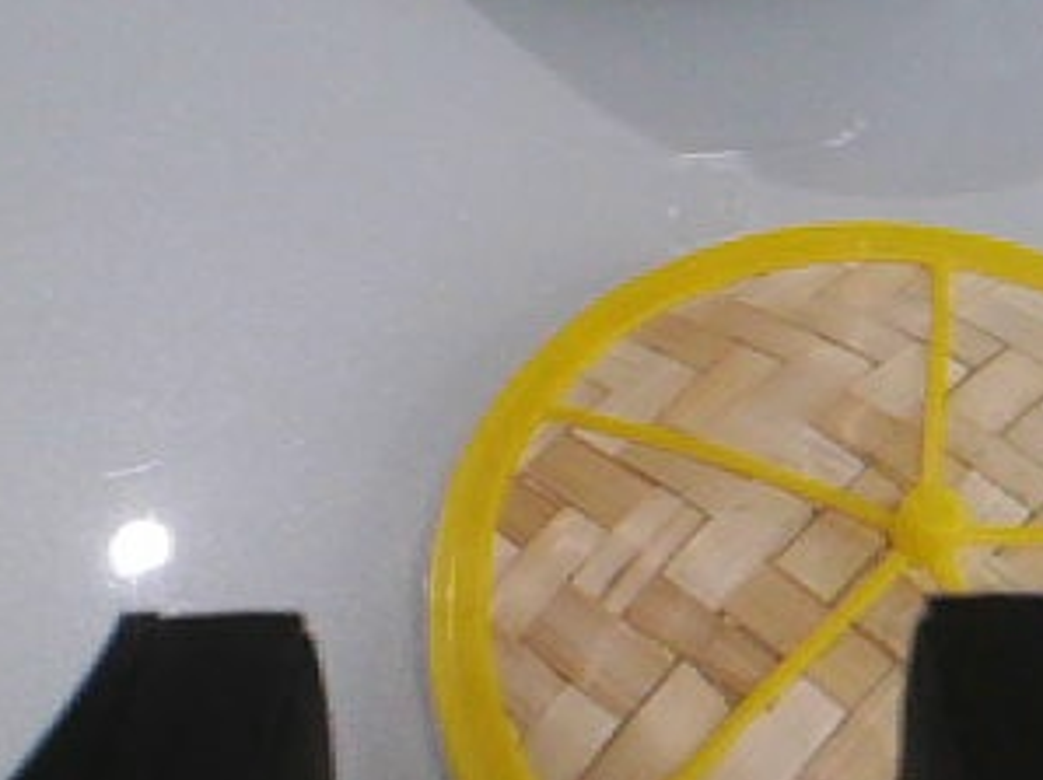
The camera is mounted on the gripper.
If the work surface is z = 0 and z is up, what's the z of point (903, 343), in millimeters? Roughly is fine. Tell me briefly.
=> Its height is 29mm.
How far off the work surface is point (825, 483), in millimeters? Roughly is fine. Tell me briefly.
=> Its height is 39mm.
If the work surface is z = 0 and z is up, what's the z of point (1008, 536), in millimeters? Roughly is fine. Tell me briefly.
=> It's 39mm up.
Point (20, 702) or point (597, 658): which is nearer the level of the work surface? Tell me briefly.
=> It's point (20, 702).
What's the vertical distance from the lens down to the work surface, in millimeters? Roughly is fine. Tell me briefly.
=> It's 375mm up.
